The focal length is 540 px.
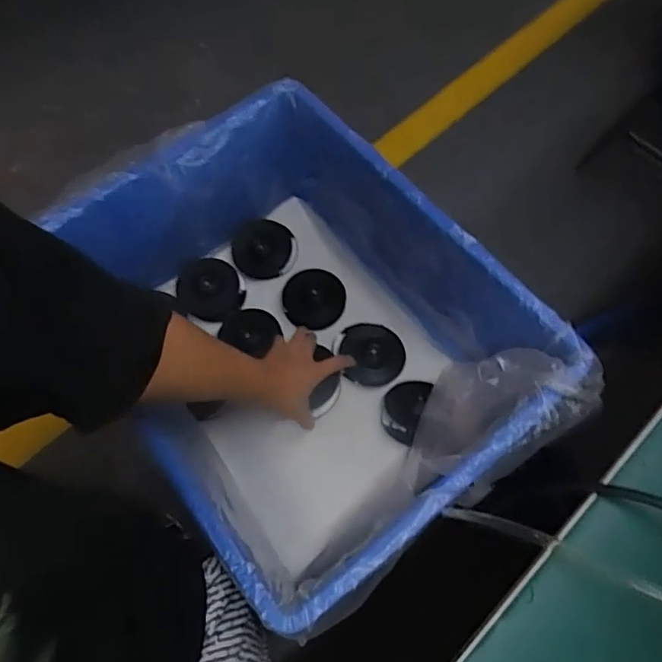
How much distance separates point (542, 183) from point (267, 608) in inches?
50.53

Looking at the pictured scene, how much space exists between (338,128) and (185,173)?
0.205 m

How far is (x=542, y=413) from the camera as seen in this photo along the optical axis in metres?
0.528

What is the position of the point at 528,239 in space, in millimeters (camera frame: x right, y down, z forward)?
(535, -248, 1451)

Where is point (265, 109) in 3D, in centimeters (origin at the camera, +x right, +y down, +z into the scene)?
(-8.6, -29.3, 71.1)

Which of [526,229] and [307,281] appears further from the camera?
[526,229]

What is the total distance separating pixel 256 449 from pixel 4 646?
0.436 meters

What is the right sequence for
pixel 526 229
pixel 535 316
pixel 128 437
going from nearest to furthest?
pixel 128 437, pixel 535 316, pixel 526 229

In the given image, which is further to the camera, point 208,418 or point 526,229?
point 526,229

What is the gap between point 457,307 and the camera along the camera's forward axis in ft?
2.292

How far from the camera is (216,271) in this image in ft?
2.743

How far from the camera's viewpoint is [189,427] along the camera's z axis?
617 mm

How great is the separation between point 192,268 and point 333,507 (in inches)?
16.46

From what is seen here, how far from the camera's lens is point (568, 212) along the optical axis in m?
1.404

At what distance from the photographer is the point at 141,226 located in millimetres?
749

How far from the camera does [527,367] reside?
0.570 metres

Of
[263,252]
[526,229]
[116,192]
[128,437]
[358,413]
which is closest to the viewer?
[128,437]

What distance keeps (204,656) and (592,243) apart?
1.336 m

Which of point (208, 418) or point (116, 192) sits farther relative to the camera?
point (208, 418)

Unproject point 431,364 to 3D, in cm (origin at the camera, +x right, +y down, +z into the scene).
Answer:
(15.1, 5.0, 80.5)

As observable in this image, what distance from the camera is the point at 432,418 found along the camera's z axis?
67.6 cm

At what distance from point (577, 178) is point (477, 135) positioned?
277 millimetres

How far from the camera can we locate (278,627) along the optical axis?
1.494 feet
